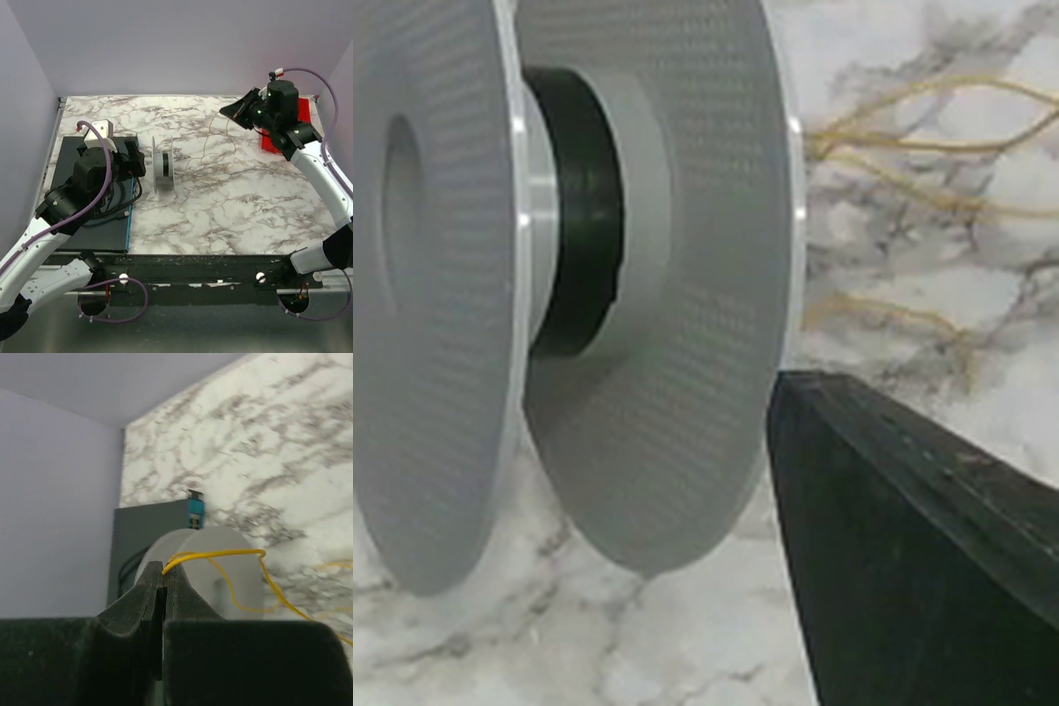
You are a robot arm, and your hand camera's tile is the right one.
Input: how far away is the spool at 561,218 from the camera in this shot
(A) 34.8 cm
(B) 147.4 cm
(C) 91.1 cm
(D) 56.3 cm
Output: A
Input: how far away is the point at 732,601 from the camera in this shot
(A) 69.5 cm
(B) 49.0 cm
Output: B
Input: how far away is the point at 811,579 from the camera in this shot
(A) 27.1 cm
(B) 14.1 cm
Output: B
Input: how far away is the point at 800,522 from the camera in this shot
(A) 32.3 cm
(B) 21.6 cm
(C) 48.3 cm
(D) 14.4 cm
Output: D
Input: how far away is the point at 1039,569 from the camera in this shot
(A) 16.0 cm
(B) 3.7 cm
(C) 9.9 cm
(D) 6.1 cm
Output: C
